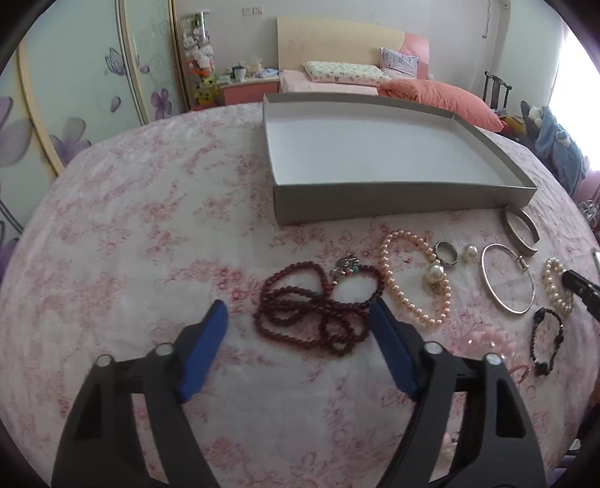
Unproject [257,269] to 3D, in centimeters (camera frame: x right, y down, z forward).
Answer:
(-2.6, 1.5, 14.0)

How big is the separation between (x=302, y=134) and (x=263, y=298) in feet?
0.646

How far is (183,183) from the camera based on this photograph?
19.3 centimetres

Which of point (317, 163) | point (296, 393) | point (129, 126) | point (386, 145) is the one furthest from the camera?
point (129, 126)

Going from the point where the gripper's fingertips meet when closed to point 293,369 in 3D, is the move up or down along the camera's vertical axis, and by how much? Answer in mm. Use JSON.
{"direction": "down", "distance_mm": 28}

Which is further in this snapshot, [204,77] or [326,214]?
[204,77]

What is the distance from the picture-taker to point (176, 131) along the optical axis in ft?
0.899

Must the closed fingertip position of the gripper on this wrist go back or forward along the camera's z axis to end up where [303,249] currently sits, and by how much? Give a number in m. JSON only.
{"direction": "forward", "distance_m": 0.019}

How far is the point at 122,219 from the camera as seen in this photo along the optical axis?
6.56 inches

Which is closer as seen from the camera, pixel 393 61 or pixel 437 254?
pixel 437 254

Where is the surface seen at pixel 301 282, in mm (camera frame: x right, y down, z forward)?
(1, 22, 135)

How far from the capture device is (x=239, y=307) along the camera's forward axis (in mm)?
125

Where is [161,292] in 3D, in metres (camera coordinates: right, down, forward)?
(-0.089, 0.031, 0.127)

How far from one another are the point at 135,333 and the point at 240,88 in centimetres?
190.6

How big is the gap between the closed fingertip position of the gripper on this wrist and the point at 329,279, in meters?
0.024

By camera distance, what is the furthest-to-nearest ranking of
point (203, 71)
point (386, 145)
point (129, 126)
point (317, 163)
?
point (203, 71)
point (129, 126)
point (386, 145)
point (317, 163)

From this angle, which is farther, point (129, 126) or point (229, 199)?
point (129, 126)

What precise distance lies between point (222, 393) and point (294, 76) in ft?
6.502

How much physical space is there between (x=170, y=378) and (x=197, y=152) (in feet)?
0.779

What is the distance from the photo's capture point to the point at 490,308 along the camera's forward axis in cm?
11.9

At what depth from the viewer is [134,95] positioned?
0.877 m

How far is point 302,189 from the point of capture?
136 millimetres

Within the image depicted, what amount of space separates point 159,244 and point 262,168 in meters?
0.114

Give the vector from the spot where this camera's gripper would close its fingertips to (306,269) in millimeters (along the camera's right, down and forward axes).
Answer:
(5, -20, 10)

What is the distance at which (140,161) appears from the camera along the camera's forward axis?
228 millimetres

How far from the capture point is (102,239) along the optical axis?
0.153m
